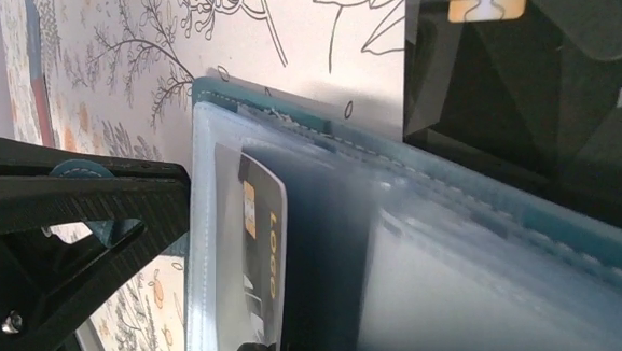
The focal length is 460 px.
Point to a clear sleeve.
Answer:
(458, 349)

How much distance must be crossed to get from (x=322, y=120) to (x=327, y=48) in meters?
0.01

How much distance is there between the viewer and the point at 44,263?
148mm

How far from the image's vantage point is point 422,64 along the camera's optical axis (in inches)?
2.93

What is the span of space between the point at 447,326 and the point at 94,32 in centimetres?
21.8

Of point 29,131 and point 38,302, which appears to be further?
point 29,131

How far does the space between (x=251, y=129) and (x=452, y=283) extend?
2.26 inches

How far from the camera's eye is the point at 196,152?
12.5cm

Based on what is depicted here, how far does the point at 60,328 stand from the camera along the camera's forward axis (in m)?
0.13

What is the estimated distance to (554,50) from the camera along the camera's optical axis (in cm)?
5.8

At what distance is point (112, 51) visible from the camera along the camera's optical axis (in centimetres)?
20.0

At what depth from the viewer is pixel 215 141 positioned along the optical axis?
11.6 cm

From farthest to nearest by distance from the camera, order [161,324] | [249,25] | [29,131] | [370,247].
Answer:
[29,131] → [161,324] → [249,25] → [370,247]

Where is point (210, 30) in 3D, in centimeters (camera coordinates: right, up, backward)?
(-2.8, 4.0, -12.8)

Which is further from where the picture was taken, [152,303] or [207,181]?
[152,303]

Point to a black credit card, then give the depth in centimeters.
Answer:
(264, 228), 9.1 centimeters

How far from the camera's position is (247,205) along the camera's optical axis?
0.323ft

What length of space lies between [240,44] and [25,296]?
0.332 ft

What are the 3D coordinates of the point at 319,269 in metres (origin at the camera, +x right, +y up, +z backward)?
(0.002, -0.019, -0.091)
